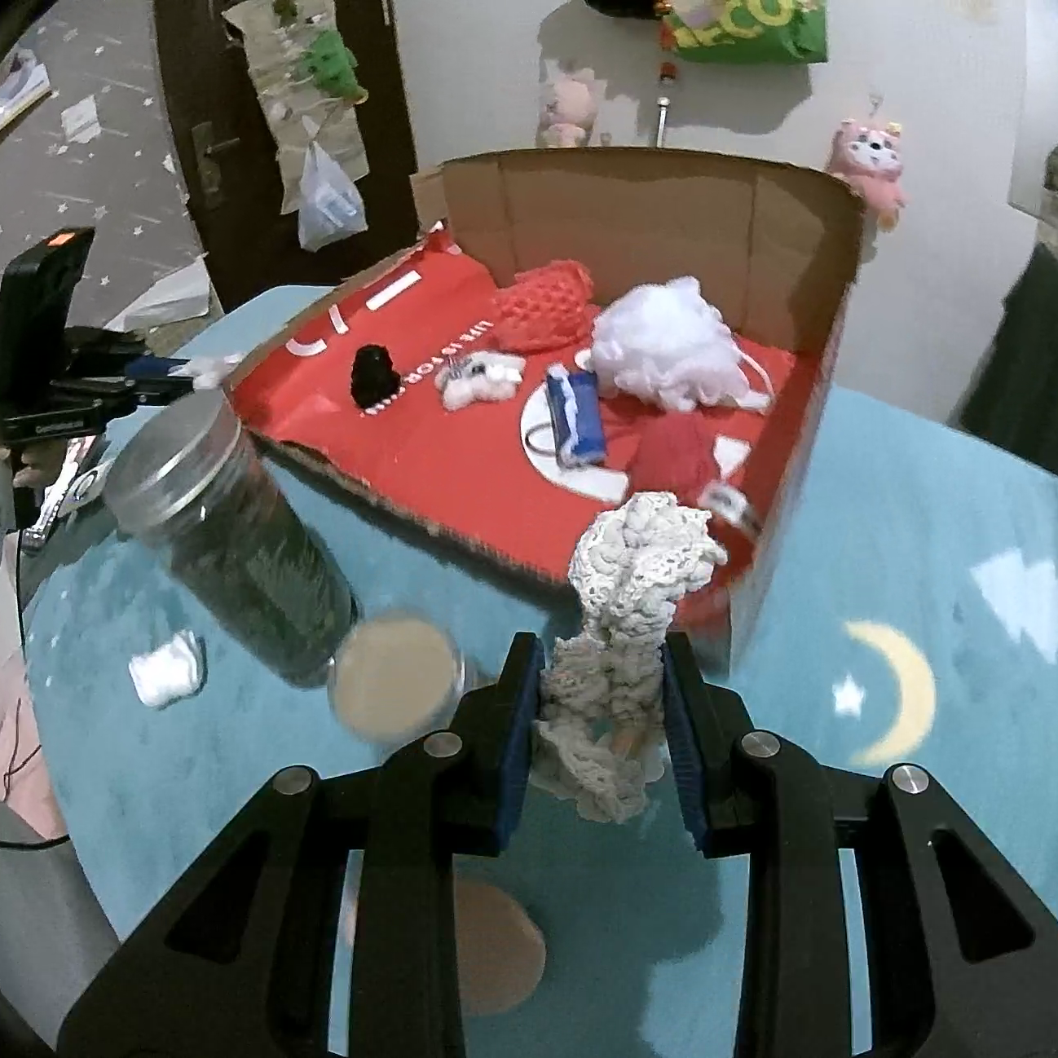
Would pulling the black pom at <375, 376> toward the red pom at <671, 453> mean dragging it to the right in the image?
Yes
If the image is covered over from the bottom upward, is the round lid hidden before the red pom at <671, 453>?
Yes
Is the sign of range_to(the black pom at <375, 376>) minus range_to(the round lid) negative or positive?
Positive
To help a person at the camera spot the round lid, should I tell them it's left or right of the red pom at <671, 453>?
Left
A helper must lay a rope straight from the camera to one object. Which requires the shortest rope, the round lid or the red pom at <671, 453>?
The round lid
